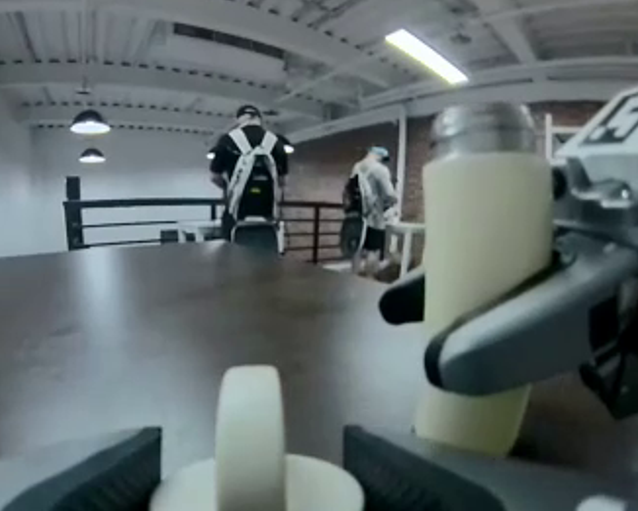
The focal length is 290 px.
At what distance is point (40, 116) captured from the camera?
3409 millimetres

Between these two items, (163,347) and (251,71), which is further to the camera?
(251,71)

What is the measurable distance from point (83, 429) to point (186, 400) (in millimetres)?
64

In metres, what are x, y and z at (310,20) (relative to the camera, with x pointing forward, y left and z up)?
(2.736, -0.022, 2.452)

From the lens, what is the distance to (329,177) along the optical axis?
528.7 centimetres

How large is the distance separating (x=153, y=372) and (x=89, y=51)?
429.5cm

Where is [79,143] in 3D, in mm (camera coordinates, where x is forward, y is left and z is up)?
(4111, 4177, 2195)

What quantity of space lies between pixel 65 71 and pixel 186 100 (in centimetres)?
218.8

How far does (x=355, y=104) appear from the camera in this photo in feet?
14.690

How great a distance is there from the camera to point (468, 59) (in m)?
3.189

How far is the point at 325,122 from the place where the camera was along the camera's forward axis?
5013 mm

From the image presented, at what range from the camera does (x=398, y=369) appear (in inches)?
8.94

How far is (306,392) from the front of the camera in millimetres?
182

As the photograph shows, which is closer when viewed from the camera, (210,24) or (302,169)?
(210,24)

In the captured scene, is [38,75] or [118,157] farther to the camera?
[118,157]

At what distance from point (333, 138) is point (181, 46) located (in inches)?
121.82

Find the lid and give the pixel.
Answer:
(253, 492)

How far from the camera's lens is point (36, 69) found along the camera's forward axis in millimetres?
2309
